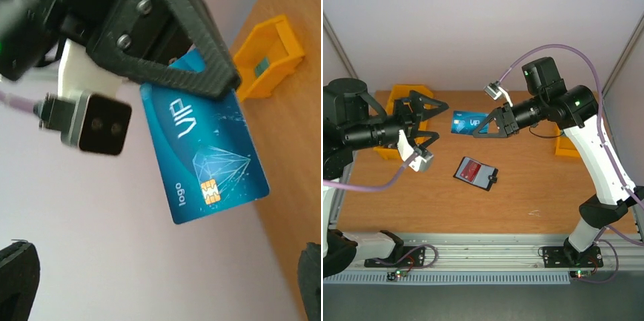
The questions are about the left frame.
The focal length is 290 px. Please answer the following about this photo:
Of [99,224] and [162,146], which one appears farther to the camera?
[99,224]

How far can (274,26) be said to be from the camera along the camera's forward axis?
25.98 inches

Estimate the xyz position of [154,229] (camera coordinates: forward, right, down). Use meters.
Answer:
(0.711, -0.014, 0.170)

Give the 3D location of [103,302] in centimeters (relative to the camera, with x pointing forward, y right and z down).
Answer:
(59.7, -11.7, 29.2)

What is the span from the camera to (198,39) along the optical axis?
0.465ft

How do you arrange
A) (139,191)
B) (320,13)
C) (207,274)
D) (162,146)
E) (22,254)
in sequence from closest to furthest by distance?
1. (22,254)
2. (162,146)
3. (320,13)
4. (207,274)
5. (139,191)

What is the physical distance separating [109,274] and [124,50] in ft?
1.86

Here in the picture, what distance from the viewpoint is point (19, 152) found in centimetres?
72.8

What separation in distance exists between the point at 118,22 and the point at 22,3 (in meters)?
0.10

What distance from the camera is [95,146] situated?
8.04 inches

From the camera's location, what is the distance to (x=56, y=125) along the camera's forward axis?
192mm

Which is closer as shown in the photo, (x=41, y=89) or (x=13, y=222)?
(x=13, y=222)

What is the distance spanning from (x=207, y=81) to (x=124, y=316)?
584 millimetres

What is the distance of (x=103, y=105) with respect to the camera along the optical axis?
19.9 centimetres

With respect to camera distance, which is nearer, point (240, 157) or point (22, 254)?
point (22, 254)

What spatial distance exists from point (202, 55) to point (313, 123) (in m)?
0.57

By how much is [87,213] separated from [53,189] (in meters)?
0.10

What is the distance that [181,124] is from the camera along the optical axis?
6.00 inches

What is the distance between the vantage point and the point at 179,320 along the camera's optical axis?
0.62 m

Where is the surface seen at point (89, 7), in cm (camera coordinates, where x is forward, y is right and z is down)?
(15.8, -3.9, -8.4)

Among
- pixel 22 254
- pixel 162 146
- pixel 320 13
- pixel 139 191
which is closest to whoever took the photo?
pixel 22 254

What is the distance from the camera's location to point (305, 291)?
0.296 feet

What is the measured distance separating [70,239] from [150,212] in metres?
0.20
